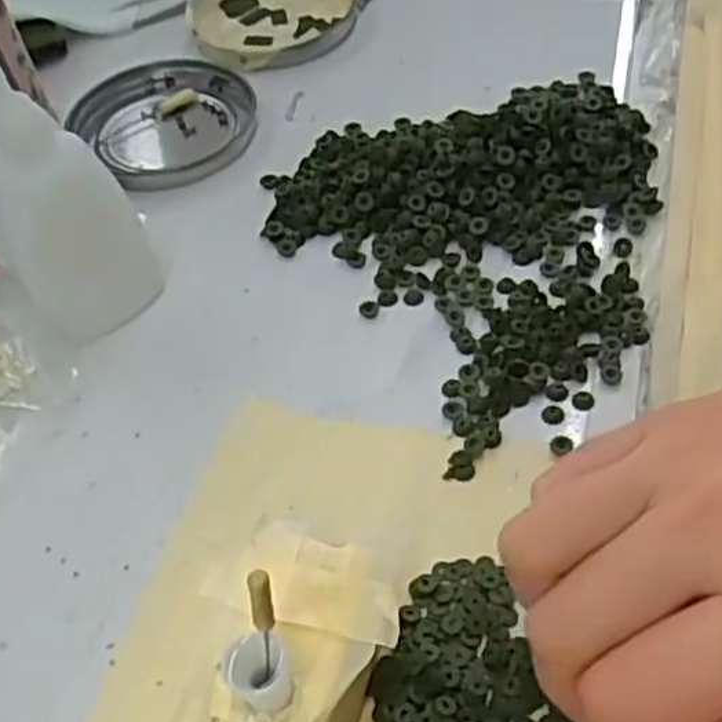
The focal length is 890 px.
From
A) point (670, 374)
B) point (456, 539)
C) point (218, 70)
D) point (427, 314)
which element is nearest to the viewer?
point (456, 539)

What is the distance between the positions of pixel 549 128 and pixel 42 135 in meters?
0.181

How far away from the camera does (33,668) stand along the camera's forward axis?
24.7cm

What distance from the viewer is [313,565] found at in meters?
0.219

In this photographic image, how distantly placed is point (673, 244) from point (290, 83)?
0.195 m

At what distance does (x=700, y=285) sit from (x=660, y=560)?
0.516 feet

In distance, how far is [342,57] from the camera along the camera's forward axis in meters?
0.443

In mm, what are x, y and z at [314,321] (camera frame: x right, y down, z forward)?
(-15, -13, 319)

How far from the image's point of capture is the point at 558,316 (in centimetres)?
30.1

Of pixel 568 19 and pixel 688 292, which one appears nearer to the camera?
pixel 688 292

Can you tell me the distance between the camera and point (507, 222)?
0.336m

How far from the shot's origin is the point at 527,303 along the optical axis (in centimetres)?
30.8

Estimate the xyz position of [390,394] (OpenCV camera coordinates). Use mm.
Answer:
(10, 12, 295)

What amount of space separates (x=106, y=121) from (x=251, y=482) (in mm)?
208

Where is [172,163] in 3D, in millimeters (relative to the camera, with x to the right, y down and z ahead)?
(-77, -80, 387)

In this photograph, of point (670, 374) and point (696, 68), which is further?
point (696, 68)

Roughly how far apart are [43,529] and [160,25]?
11.41 inches

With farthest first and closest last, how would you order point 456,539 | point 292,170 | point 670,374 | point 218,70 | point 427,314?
point 218,70 → point 292,170 → point 427,314 → point 670,374 → point 456,539

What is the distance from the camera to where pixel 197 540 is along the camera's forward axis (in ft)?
0.879

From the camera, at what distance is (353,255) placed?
0.337 m

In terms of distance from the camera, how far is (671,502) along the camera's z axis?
17.7 centimetres

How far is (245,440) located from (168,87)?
21.0 cm

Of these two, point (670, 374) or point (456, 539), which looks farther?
point (670, 374)
